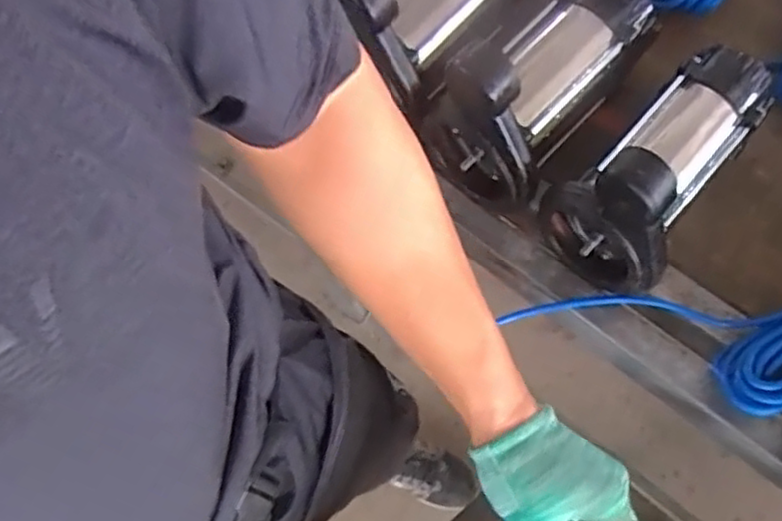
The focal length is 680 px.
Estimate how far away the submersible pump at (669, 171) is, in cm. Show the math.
Opposite edges: (727, 47), (580, 277)
Real size ≈ 23.8 cm
Size in the image = √((727 - 580)² + (277 - 47)²) = 273 px
Distance = focal length × real size / size in the image = 680 × 23.8 / 273 = 59.3 cm
